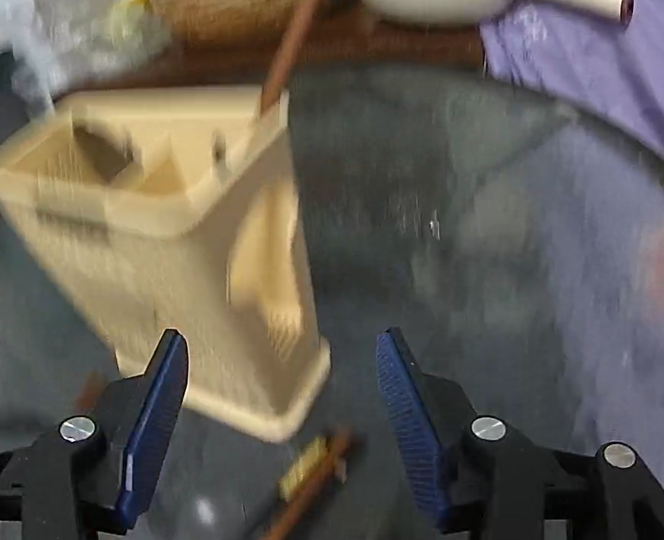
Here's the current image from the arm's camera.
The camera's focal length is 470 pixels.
Compute the depth of the spot at pixel <418, 165> in camera coordinates.
39.7 centimeters

Range to the spot at pixel <233, 120>?
18.3 centimeters

dist the spot at pixel <280, 497> to the spot at pixel <303, 342>?
8.2 centimeters

Tell me: the spot at pixel <95, 487> or the spot at pixel <280, 497>, which is nearer the camera?
the spot at pixel <95, 487>

Is the spot at pixel <48, 81> less than 40 centimeters from the camera?
no

